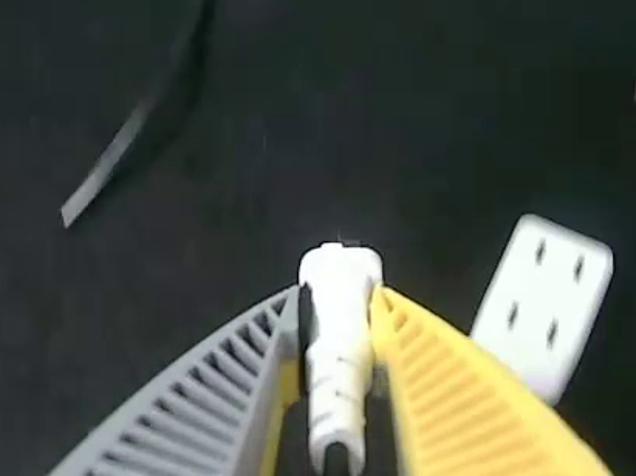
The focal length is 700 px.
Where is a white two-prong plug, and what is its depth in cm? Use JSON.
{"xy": [341, 340], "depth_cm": 11.9}
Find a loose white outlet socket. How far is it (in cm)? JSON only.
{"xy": [545, 305], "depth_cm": 20.9}
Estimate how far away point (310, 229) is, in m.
0.236
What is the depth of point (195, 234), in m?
0.236
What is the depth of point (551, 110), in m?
0.249
